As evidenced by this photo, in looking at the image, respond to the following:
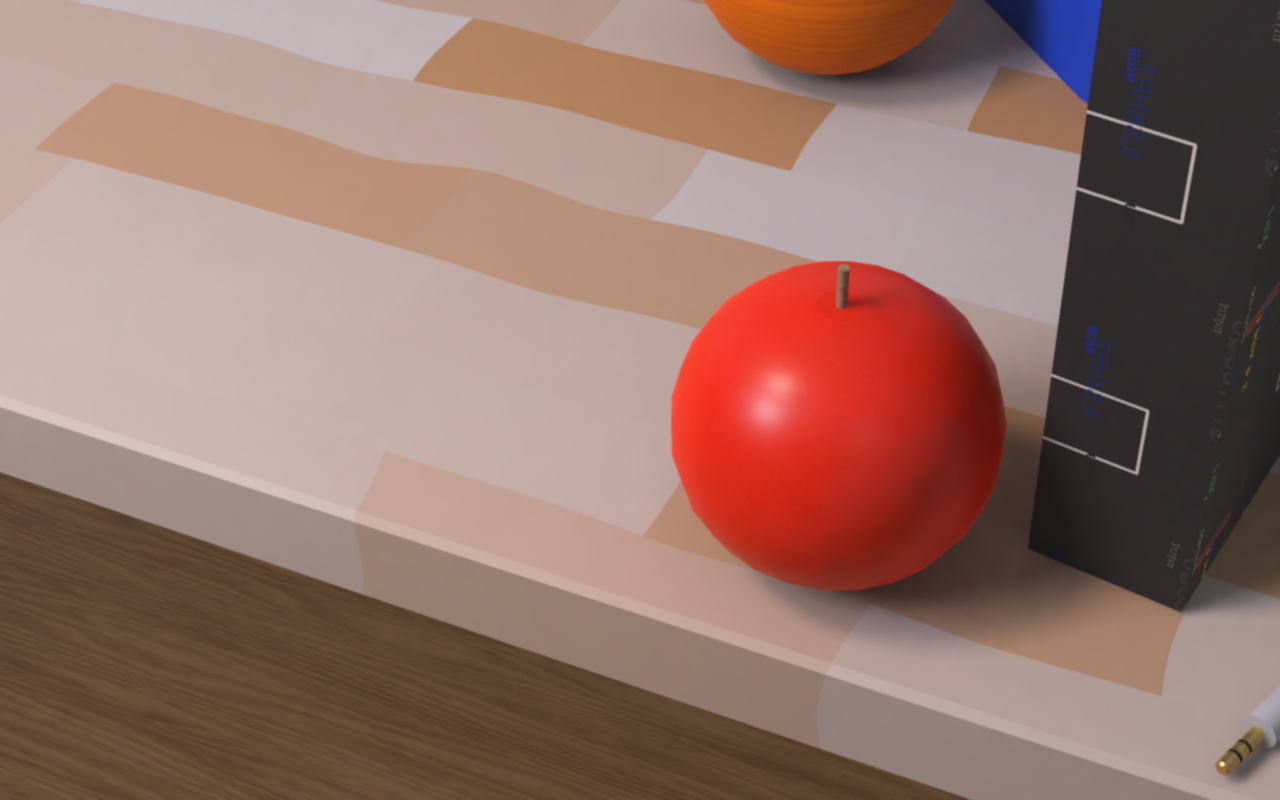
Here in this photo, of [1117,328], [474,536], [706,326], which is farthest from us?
[474,536]

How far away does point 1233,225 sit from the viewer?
0.40m

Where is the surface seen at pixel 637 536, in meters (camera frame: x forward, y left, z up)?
(0.487, 0.001, -0.032)

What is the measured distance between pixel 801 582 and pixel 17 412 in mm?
214

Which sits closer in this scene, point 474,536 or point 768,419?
point 768,419

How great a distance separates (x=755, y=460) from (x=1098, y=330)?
7.6 cm

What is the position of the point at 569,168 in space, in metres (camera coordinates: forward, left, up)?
(0.601, 0.021, 0.068)

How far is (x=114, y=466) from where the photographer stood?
0.53 metres

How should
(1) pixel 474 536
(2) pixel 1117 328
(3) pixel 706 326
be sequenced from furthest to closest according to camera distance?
(1) pixel 474 536 > (3) pixel 706 326 > (2) pixel 1117 328

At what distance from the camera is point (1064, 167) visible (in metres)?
0.59

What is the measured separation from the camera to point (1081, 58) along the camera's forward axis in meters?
0.61

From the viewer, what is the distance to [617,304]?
55.3 cm

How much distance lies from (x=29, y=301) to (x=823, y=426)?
0.812ft

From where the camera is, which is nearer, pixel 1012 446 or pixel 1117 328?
pixel 1117 328

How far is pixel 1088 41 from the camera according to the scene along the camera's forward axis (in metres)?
0.61

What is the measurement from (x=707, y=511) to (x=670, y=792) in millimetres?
1014

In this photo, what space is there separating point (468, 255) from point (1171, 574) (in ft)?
0.71

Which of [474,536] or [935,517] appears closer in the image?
[935,517]

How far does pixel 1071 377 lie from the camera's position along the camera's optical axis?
44.0 centimetres

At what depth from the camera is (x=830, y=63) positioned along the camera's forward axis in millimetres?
608

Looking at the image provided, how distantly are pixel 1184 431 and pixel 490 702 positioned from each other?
3.645 feet

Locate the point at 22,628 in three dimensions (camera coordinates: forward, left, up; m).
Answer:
(1.567, 0.471, -0.174)

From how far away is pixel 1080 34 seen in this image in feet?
2.00
